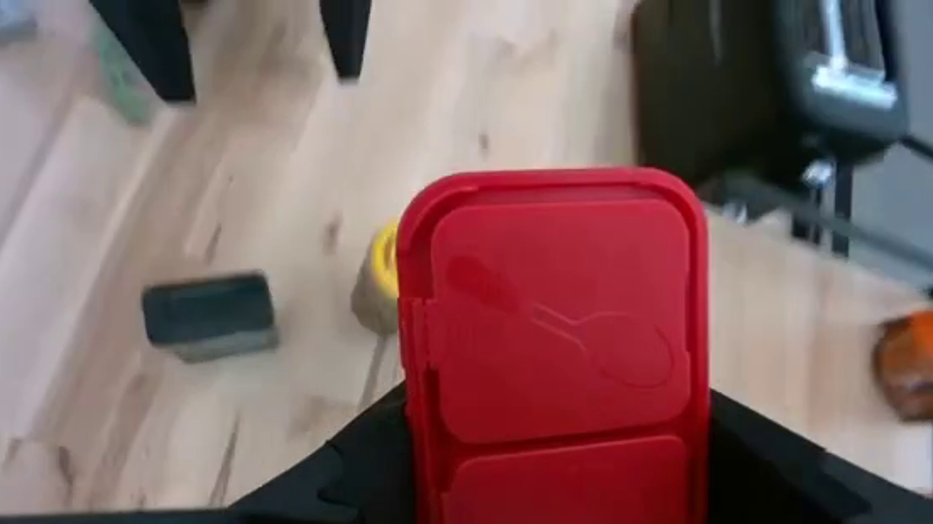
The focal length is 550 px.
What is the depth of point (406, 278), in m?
0.079
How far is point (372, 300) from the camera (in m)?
0.325
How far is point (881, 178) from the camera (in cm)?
180.9
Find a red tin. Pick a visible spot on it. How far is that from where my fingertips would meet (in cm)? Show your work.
Where the fingertips would meet: pixel (561, 402), depth ≈ 10.9 cm
Red tin: pixel (556, 381), depth ≈ 8.1 cm
Ahead = object depth − fingertip depth = 8.1 − 10.9 = -2.8 cm
Right of the fingertips ≈ -0.3 cm
Down from the fingertips ≈ -0.8 cm
Total distance = √(ahead² + right² + down²) = √((-2.8)² + (-0.3)² + (-0.8)²) = 2.9 cm
